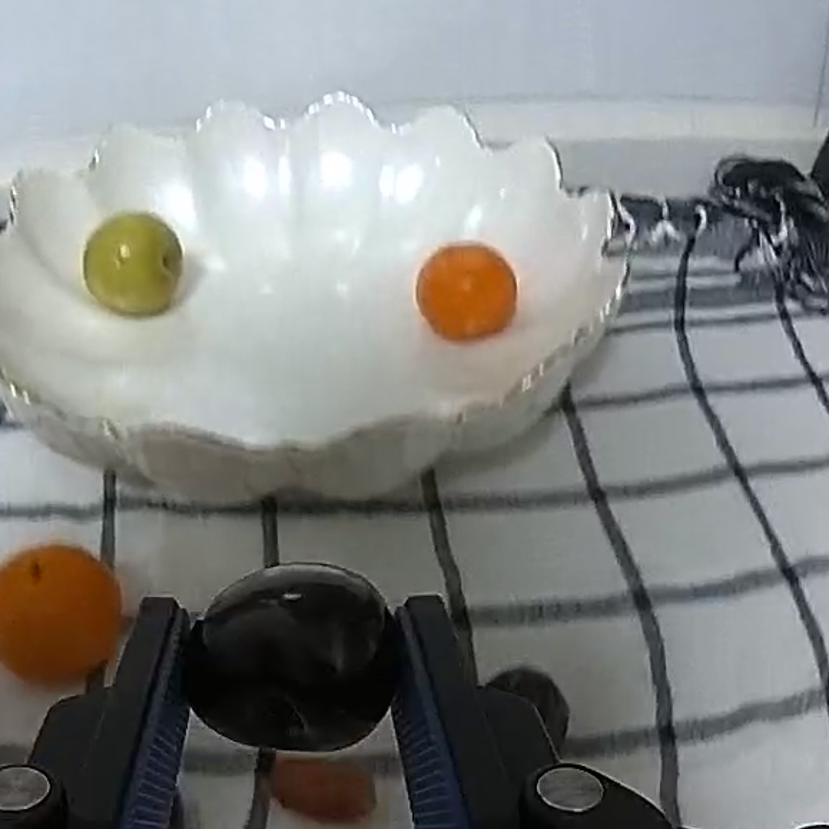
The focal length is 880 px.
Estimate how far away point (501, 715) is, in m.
0.087
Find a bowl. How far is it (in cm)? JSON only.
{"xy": [295, 365], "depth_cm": 39.1}
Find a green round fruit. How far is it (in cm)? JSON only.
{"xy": [129, 257], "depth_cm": 40.4}
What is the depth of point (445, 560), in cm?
30.3
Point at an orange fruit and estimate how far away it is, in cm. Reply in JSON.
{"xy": [463, 288], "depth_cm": 37.7}
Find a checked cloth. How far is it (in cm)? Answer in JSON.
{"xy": [805, 560], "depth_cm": 28.2}
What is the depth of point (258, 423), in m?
0.359
